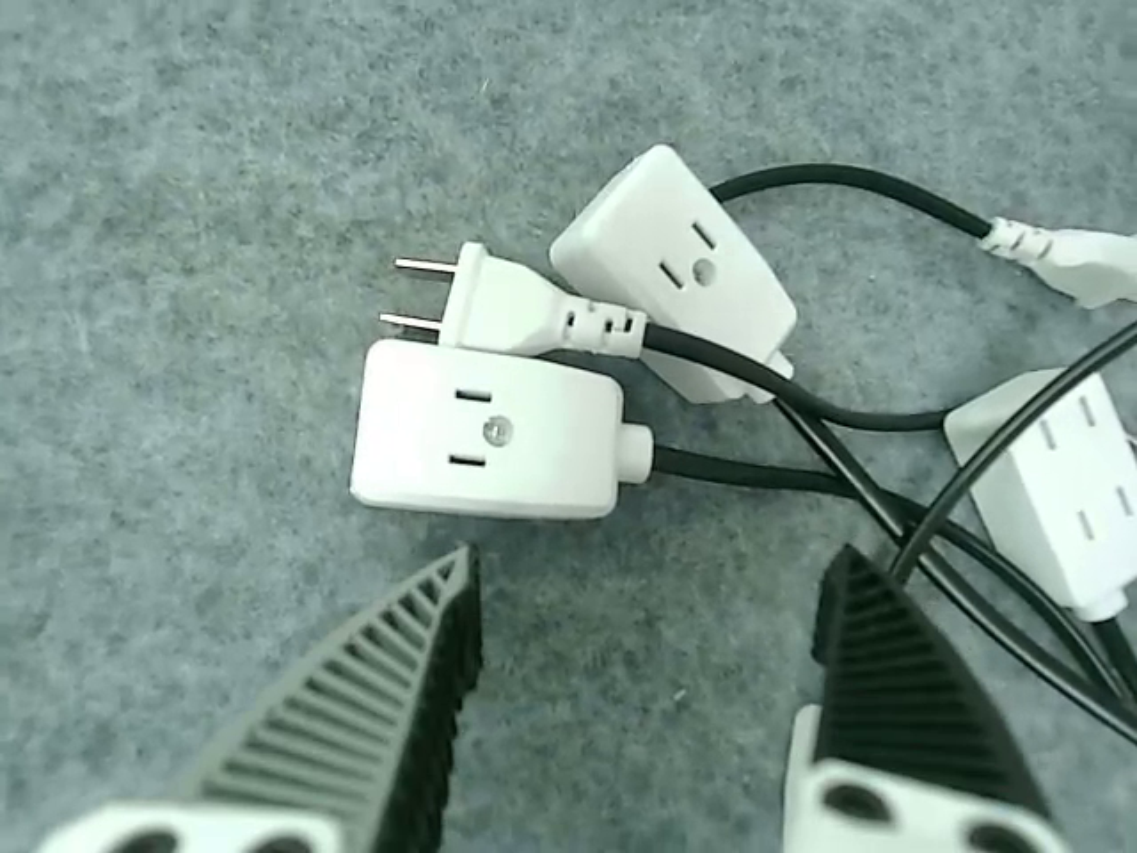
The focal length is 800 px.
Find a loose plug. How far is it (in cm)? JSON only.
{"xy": [489, 301], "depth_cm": 15.7}
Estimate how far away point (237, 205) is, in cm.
16.7
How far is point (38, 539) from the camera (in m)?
0.144
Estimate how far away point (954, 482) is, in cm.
17.2
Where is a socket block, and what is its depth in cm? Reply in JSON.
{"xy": [489, 430], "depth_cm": 14.9}
